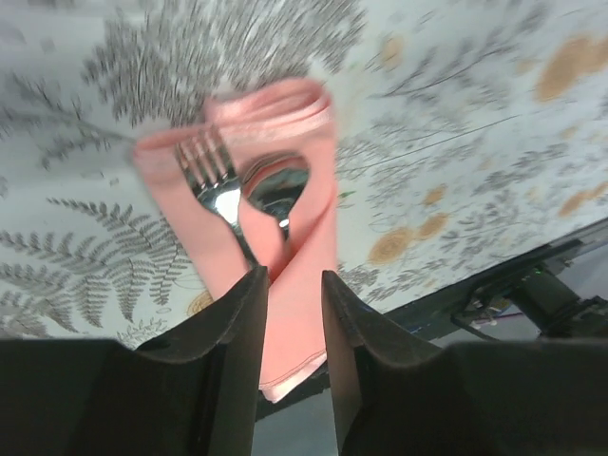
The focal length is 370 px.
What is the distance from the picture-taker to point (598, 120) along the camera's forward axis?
318 mm

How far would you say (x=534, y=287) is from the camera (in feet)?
1.530

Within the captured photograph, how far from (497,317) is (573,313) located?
0.380ft

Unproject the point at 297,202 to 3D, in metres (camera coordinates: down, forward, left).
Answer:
(-0.016, 0.209, -0.001)

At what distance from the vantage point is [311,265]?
242mm

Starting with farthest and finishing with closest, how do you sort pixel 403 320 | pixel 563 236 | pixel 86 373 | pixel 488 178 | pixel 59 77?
pixel 563 236
pixel 403 320
pixel 488 178
pixel 59 77
pixel 86 373

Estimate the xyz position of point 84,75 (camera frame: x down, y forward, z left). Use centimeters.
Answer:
(-5.8, 13.8, 7.9)

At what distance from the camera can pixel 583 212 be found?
44.7 centimetres

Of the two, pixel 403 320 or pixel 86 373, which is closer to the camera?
pixel 86 373

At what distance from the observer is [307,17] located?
159mm

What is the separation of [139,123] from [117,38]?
0.034m

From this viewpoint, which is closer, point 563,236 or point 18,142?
point 18,142

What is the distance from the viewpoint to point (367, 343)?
0.246 ft

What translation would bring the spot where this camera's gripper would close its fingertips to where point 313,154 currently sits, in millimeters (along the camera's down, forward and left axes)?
(-57, 39, -10)

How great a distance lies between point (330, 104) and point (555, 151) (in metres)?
0.261

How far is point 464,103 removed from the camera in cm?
23.4

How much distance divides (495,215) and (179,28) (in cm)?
32.1

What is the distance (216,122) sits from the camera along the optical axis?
155 millimetres

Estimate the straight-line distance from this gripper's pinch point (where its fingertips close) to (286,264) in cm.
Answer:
8.9

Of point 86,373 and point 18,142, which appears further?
point 18,142

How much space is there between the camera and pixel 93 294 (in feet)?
0.684

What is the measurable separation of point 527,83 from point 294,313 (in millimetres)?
224

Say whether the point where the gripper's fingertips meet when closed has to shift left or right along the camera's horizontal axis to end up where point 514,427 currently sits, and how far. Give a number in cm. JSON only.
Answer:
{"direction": "right", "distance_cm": 1.9}

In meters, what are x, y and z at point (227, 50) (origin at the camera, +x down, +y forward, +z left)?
(-0.075, 0.154, 0.029)

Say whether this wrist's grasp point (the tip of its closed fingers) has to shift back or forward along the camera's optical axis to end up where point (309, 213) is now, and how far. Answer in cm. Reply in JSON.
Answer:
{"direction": "forward", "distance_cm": 6.7}

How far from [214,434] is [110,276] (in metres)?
0.170

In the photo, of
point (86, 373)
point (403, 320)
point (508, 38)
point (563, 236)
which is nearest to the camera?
point (86, 373)
